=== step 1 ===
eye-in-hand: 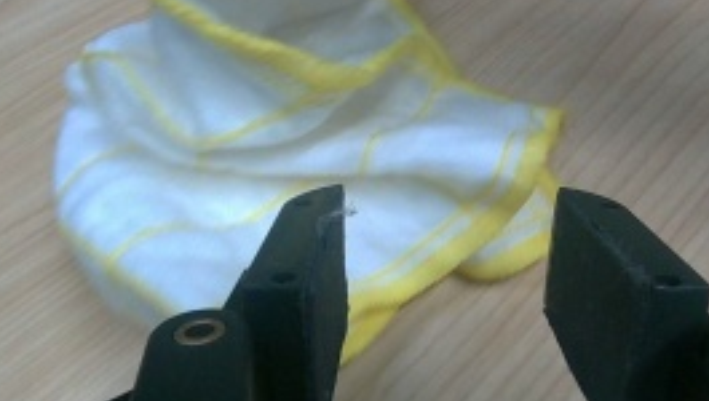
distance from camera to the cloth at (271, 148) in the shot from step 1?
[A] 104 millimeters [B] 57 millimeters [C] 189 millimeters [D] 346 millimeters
[C]
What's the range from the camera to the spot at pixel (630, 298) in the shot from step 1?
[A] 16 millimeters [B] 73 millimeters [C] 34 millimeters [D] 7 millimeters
[B]
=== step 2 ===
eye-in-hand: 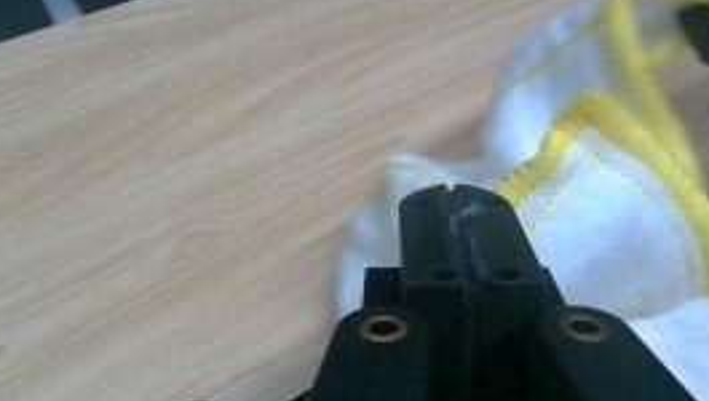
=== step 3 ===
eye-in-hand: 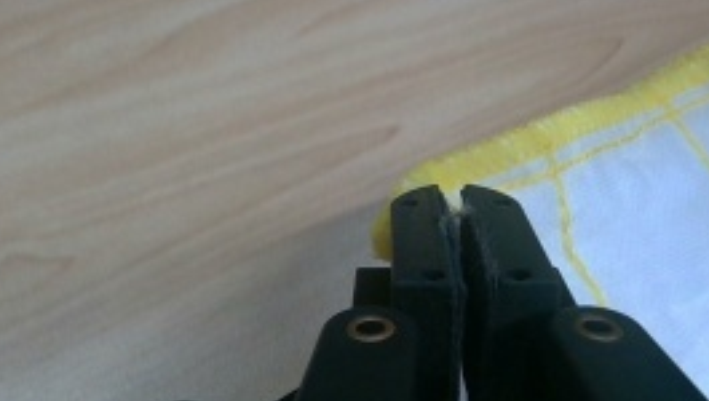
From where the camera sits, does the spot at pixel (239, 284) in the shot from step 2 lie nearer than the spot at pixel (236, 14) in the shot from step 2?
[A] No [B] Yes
[B]
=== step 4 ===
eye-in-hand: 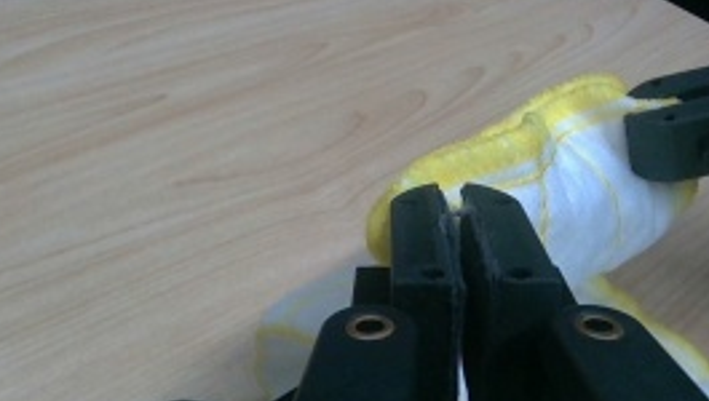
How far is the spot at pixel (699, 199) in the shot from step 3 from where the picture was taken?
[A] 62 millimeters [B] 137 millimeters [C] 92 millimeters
[B]
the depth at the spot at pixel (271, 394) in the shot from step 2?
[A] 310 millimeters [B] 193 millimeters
[B]
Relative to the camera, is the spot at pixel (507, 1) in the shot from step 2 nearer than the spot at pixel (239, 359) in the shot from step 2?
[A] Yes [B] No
[B]
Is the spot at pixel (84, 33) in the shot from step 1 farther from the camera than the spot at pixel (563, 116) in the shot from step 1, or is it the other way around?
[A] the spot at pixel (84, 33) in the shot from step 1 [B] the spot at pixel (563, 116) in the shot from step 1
[A]
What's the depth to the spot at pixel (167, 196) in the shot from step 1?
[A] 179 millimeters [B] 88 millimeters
[A]
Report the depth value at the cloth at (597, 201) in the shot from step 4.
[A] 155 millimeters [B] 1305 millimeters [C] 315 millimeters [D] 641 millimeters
[A]
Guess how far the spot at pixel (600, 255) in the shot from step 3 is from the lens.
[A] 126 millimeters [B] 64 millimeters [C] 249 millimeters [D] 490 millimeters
[A]
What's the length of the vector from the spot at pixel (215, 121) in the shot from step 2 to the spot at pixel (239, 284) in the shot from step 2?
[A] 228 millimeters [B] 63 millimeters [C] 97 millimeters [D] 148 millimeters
[C]
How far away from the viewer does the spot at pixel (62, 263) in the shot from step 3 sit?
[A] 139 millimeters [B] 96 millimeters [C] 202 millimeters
[A]
